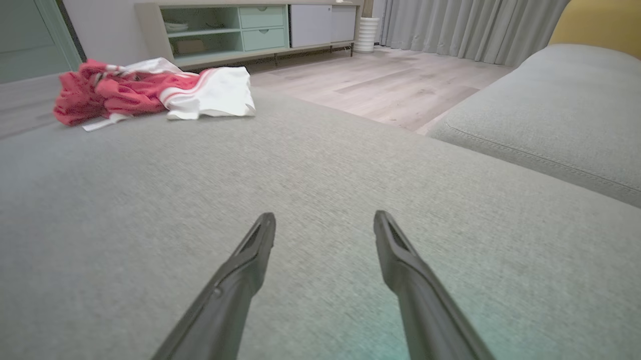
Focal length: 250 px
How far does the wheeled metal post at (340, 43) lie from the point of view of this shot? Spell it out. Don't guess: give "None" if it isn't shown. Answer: None
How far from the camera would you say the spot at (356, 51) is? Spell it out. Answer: two hundred ninety-seven centimetres
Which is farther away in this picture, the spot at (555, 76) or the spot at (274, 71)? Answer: the spot at (274, 71)
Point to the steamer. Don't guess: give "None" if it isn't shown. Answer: None
